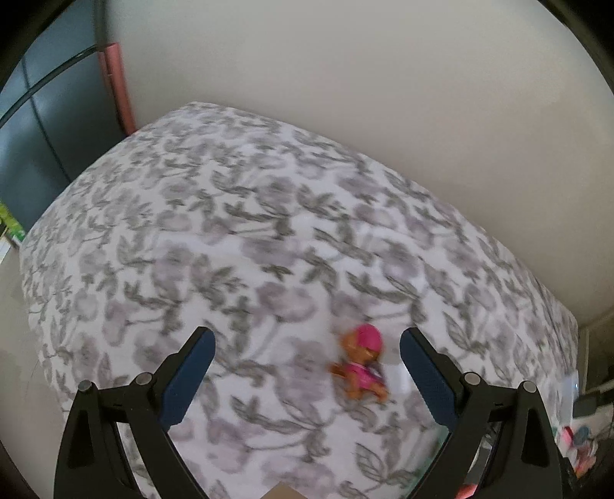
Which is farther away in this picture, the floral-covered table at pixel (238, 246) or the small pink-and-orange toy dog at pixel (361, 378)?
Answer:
floral-covered table
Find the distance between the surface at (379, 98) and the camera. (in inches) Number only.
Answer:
13.6
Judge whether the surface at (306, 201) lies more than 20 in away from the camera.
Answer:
no
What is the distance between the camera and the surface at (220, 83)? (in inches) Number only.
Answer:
19.4
